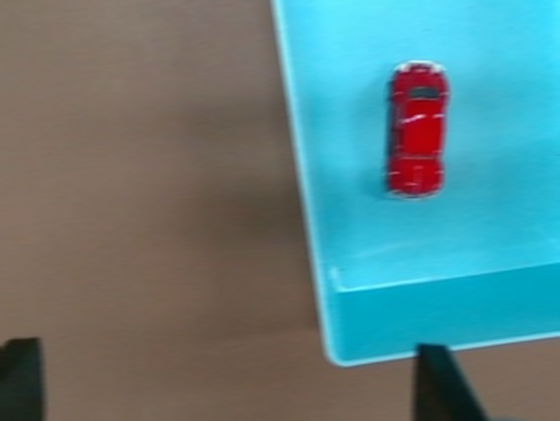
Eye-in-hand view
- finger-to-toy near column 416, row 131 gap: 14.3in
